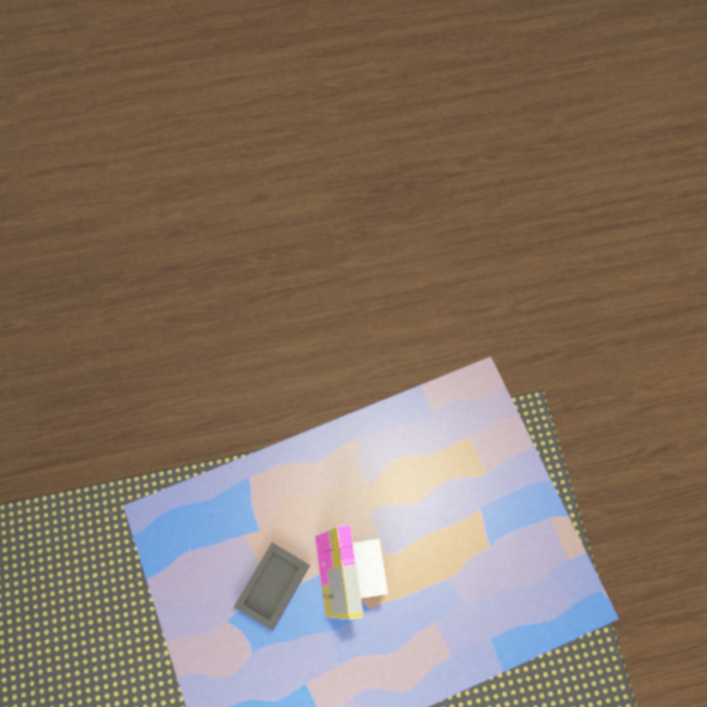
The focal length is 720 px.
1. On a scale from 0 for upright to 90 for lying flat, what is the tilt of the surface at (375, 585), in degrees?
90 deg
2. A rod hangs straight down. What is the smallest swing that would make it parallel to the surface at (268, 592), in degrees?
90 deg
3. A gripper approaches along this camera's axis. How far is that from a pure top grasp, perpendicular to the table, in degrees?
17 deg
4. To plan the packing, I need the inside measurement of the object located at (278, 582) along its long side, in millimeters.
61 millimeters
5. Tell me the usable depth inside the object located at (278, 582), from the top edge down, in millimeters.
8 millimeters
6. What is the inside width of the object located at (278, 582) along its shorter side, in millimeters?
33 millimeters
